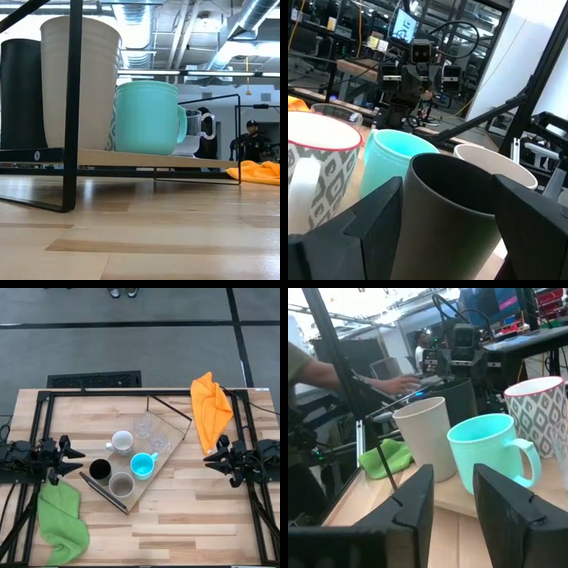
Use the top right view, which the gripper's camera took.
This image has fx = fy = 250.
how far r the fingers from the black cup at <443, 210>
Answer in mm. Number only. 35
